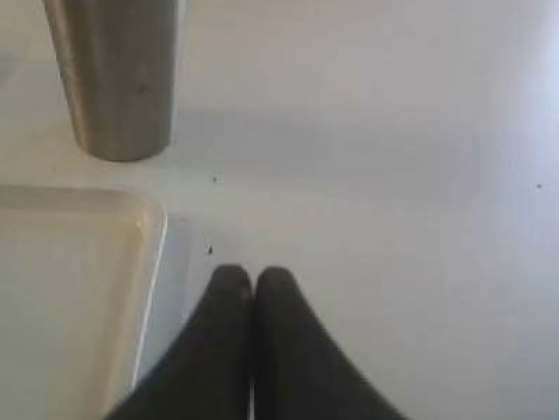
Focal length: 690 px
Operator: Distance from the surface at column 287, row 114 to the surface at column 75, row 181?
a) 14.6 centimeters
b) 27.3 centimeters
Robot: a
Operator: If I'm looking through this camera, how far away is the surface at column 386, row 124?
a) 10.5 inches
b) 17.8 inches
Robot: b
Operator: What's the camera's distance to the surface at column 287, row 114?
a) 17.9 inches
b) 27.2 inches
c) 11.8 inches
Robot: a
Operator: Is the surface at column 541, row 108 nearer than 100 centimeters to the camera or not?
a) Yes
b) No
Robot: a
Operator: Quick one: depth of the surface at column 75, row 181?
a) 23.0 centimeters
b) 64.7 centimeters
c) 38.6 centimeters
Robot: c
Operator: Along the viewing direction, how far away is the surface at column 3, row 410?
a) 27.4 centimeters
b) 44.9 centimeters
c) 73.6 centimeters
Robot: a
